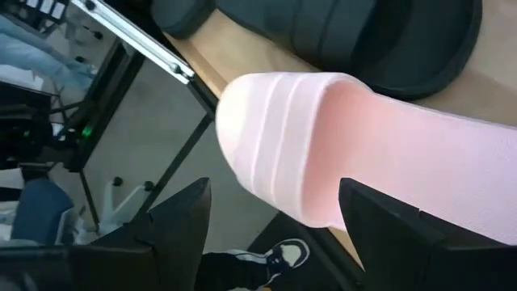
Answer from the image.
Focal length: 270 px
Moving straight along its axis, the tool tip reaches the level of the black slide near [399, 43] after 3.3 inches.
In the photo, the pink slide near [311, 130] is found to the right of the gripper.
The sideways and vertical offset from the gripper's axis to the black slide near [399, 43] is 3.2 inches right and 2.2 inches up.
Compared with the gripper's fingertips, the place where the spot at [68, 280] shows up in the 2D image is lower.
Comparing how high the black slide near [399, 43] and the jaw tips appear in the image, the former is higher.
